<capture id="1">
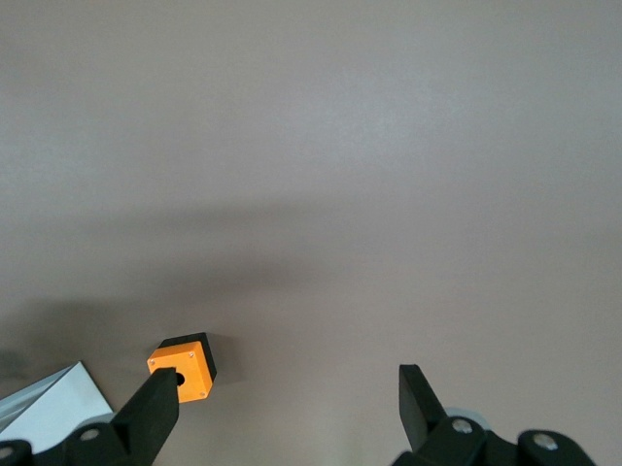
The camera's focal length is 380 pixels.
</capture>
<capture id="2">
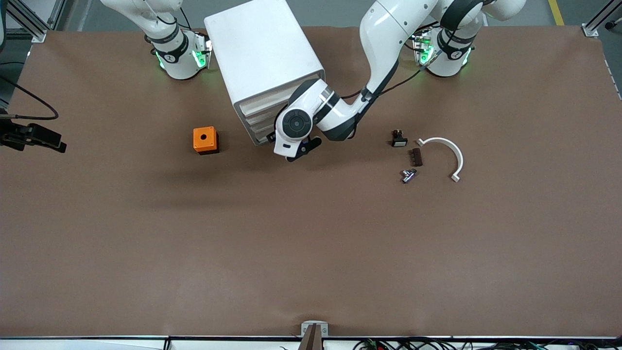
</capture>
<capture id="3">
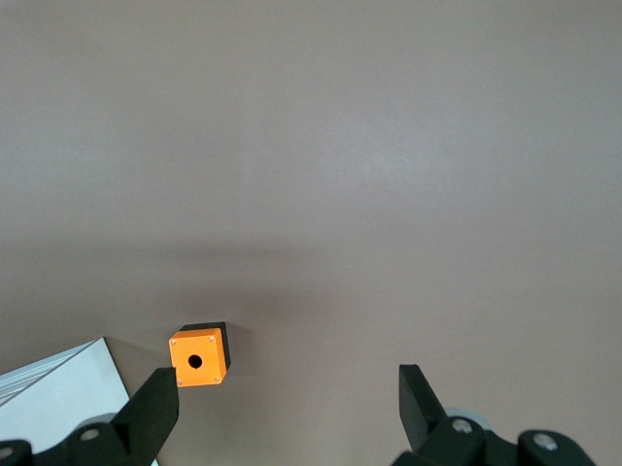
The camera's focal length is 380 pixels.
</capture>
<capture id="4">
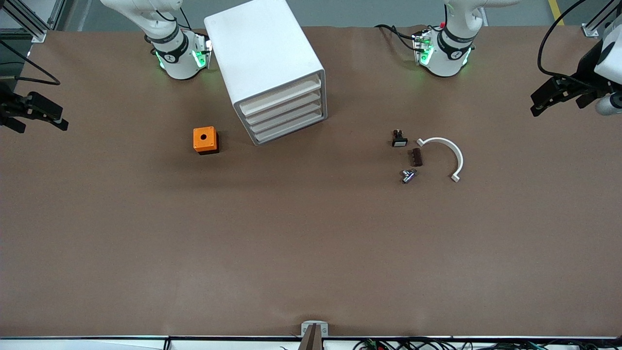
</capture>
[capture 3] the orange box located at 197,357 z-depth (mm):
576
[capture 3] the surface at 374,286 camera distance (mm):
610
